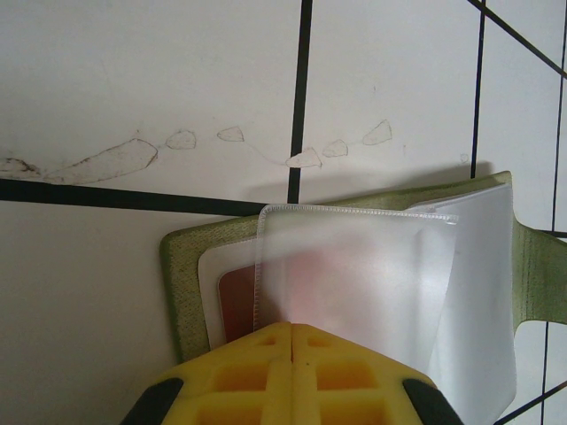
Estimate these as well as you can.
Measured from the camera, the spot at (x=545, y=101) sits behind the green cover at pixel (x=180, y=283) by 12 centimeters.
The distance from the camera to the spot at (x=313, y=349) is 8 centimeters.
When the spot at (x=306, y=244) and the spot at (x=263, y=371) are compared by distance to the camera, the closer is the spot at (x=263, y=371).
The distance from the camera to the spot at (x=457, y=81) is 15 centimeters.
